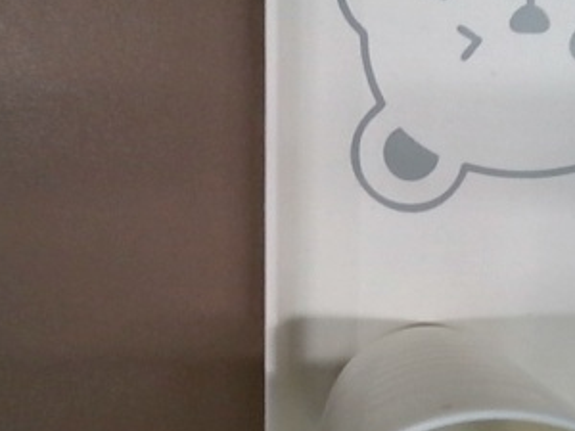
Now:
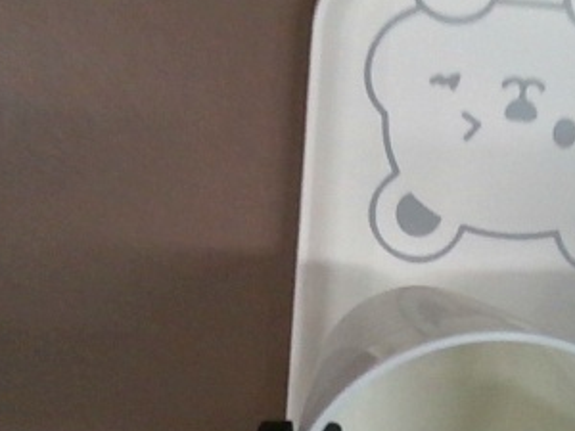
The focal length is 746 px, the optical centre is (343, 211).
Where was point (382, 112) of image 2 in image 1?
[360, 31]
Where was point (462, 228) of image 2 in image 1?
[465, 168]
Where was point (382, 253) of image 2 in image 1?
[369, 203]
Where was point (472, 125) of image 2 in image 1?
[471, 41]
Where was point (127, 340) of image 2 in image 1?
[75, 321]
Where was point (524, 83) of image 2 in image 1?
out of view
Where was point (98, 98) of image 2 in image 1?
[18, 35]
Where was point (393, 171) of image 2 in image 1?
[378, 102]
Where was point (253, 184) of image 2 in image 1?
[211, 129]
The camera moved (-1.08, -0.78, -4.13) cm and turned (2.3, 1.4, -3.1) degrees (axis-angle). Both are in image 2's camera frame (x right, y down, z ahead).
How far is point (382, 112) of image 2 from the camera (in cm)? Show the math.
Match in image 1: (360, 31)
Lens distortion: small
Corrected for the turn = (360, 31) rotated by (-2.3, -1.4, 3.1) degrees = (351, 63)
Disparity in y = 63 - 112 = -49 px
Pixels from centre = 63 - 211 = -148 px
Depth = (focal length * move down - pixels from centre * move ahead) / disparity = (746 * (-0.78) - (-148) * (-4.13)) / (-49) = (-581.88 - 611.24) / (-49) = -1193.12 / (-49) = 24.3 cm
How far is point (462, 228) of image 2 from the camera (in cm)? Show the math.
Match in image 1: (465, 168)
Lens distortion: small
Corrected for the turn = (465, 168) rotated by (-2.3, -1.4, 3.1) degrees = (448, 204)
Disparity in y = 204 - 228 = -24 px
Pixels from centre = 204 - 211 = -7 px
Depth = (focal length * move down - pixels from centre * move ahead) / disparity = (746 * (-0.78) - (-7) * (-4.13)) / (-24) = (-581.88 - 28.91) / (-24) = -610.79 / (-24) = 25.4 cm
